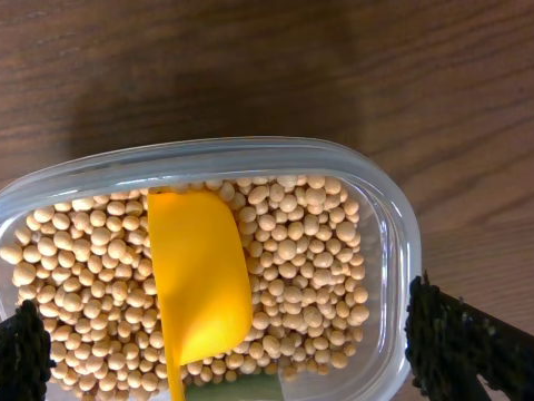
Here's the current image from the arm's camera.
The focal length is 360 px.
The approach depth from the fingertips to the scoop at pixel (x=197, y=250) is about 3.8 cm.
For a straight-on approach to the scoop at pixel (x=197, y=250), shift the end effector 0.6 cm left and 0.1 cm up.
